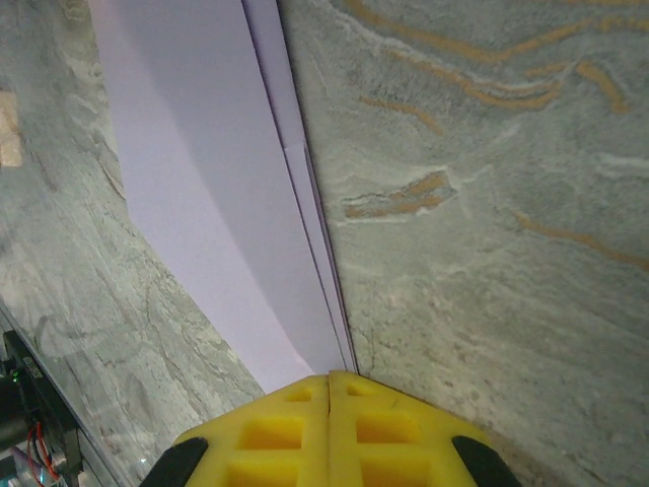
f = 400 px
Quick one: depth of the surface at x=561, y=370?
1. 8.8 centimeters
2. 6.1 centimeters
Answer: 2
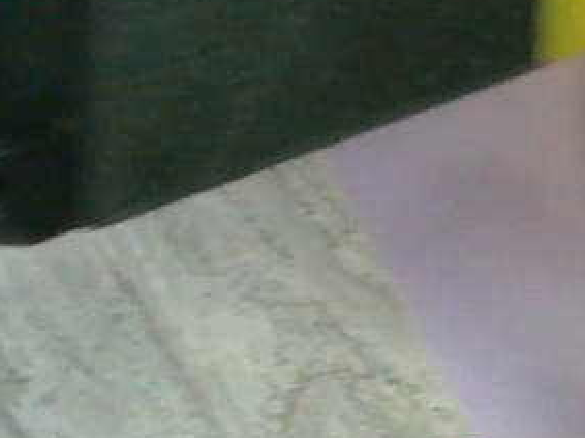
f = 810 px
Quick one: depth of the surface at x=36, y=434?
1. 33.8 centimeters
2. 48.7 centimeters
3. 23.5 centimeters
4. 70.0 centimeters
Answer: 3
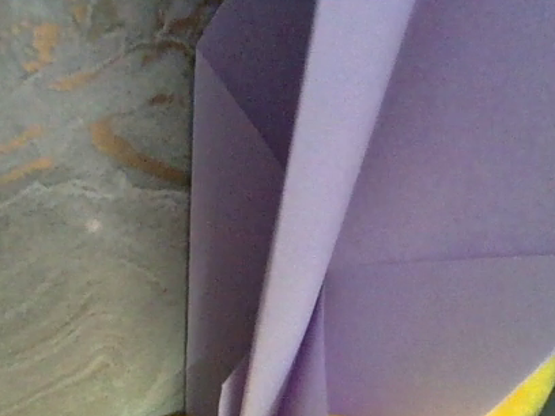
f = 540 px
Quick one: depth of the surface at x=457, y=29?
1. 5.4 centimeters
2. 7.7 centimeters
Answer: 2
